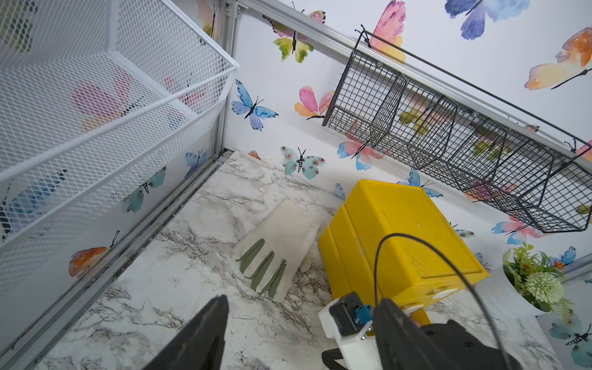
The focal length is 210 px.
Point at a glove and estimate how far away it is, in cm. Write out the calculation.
Pixel: (279, 247)
Endpoints: (248, 232), (302, 260)
Size in pixels = √((302 - 248)² + (260 - 232)²) = 61 px
Actual size ≈ 14.3 cm
Depth = focal length · actual size / size in pixels = 210 · 14.3 / 61 = 49.2 cm
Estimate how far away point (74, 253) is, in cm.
35.9
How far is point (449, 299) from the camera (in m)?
0.583
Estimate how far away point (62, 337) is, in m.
0.298
